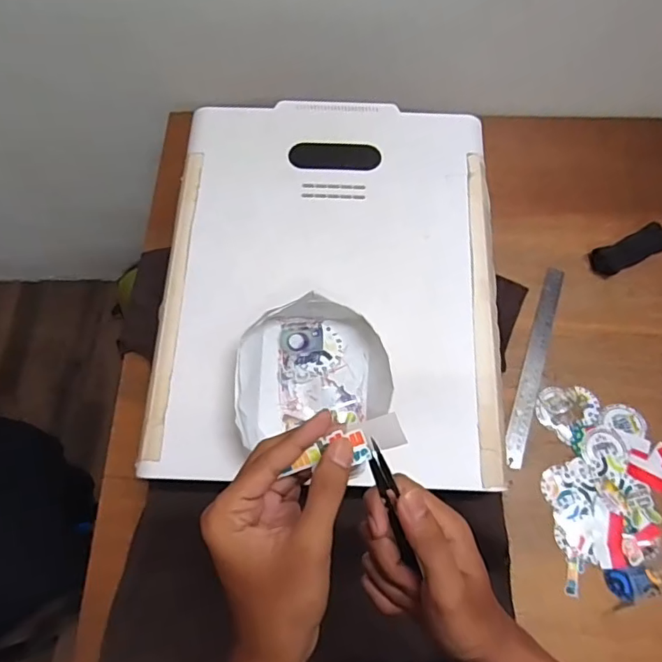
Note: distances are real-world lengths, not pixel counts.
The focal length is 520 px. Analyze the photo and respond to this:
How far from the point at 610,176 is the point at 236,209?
639 mm

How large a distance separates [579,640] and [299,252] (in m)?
0.597

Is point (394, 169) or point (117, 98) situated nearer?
point (394, 169)

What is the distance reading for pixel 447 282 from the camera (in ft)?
2.057

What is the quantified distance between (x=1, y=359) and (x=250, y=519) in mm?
1664

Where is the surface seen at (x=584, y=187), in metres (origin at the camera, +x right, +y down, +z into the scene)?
(0.429, -0.243, 0.873)

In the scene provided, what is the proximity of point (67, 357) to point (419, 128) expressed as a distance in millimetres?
1388

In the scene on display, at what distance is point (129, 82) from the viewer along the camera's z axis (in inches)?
59.18

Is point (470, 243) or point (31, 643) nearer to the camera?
point (470, 243)

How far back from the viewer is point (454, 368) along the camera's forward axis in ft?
1.956

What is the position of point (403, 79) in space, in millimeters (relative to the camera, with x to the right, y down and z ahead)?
(154, -536, 1100)

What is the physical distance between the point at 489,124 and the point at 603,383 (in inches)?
19.84

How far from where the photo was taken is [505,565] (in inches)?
25.12

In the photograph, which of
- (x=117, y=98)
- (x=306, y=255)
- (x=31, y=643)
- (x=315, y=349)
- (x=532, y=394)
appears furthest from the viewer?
(x=117, y=98)

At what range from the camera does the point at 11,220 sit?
1.639m

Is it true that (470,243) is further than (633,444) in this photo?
No

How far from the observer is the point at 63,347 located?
165.3 cm

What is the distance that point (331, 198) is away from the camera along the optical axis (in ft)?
2.205

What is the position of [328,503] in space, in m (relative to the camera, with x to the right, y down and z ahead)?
(-0.001, 0.101, 0.301)

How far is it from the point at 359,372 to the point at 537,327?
356mm

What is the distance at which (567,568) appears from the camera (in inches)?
26.20

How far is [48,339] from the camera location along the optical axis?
5.455ft

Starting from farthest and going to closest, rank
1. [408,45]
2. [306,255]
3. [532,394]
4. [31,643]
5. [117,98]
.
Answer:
[117,98] → [31,643] → [408,45] → [532,394] → [306,255]
